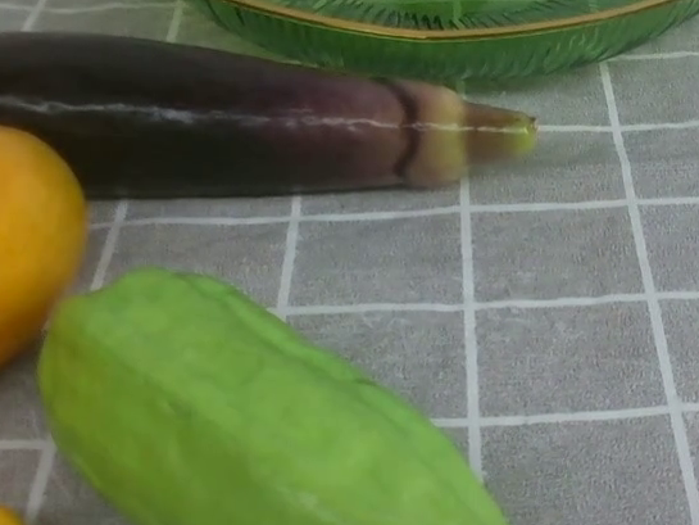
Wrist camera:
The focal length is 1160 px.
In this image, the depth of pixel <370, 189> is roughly 34 cm.
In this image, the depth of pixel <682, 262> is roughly 30 cm.
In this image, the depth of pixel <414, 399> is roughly 28 cm.
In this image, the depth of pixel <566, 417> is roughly 27 cm.
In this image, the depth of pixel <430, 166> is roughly 32 cm.
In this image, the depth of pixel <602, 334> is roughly 29 cm.
